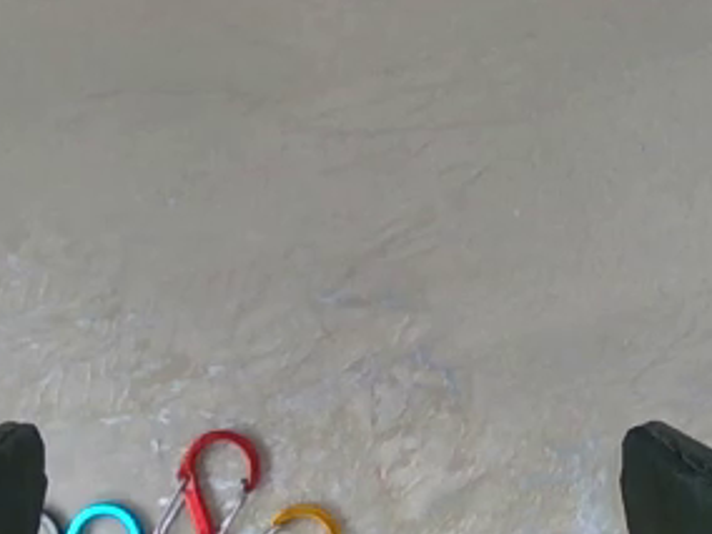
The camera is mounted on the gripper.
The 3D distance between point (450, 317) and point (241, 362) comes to 6.2 cm.
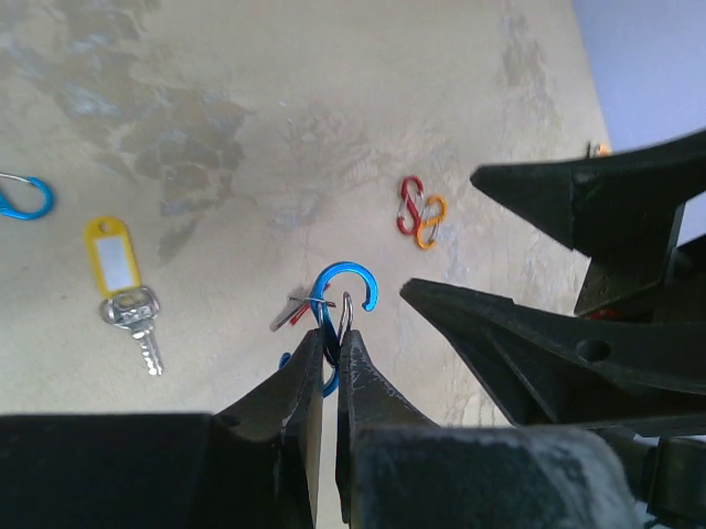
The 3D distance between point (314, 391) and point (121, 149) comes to 22.5 cm.
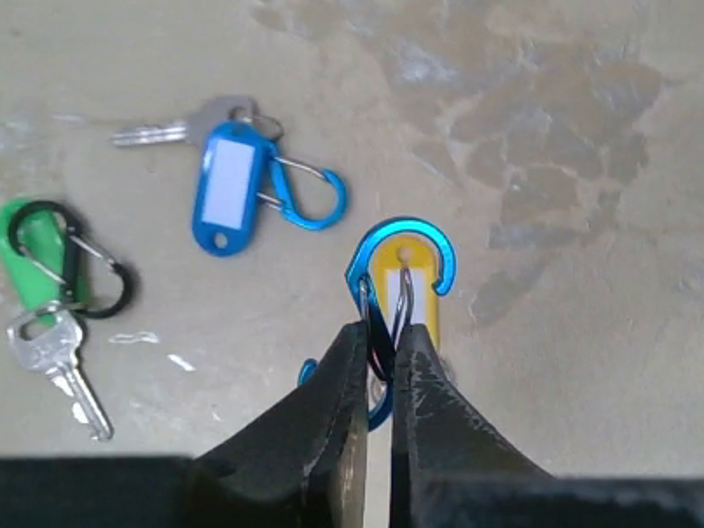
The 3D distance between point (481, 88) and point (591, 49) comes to 4.5 cm.
